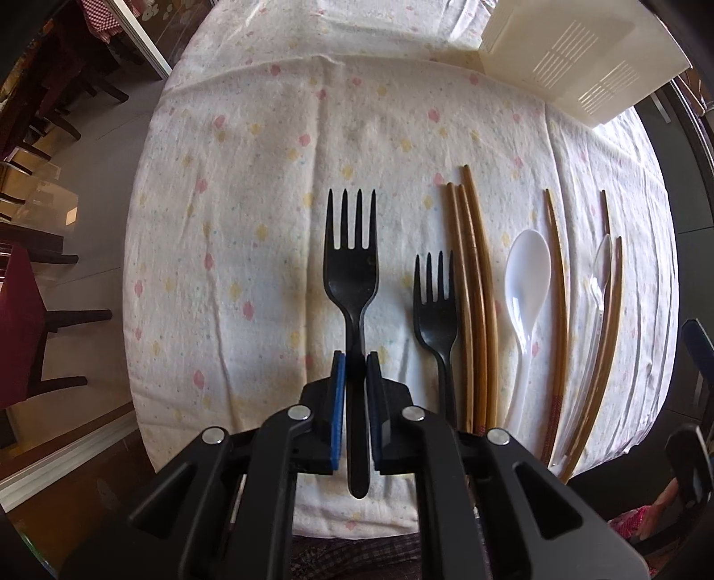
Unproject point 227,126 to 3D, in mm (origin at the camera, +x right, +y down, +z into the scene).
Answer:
(-84, -110, 143)

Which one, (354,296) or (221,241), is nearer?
(354,296)

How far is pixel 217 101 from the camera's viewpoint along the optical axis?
14.4 centimetres

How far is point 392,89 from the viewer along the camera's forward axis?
0.148 metres

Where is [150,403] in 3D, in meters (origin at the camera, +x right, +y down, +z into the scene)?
(-0.141, 0.076, 0.139)

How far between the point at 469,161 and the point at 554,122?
0.113 m

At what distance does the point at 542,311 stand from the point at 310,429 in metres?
0.159

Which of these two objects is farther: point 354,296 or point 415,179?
point 415,179

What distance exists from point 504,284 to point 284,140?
15.9cm

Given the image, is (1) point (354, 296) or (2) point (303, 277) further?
(2) point (303, 277)

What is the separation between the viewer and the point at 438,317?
14.4 centimetres

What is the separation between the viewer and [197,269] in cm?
14.2

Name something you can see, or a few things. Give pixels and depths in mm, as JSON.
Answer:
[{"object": "white plastic spoon", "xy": [527, 285], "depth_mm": 142}, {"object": "black plastic fork", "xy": [352, 267], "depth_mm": 123}]

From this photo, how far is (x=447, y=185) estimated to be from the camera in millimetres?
147

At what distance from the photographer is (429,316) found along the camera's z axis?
14.4cm

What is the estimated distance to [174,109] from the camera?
0.142 m

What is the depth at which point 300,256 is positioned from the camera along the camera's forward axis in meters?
0.144

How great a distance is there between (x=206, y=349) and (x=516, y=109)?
27.4cm
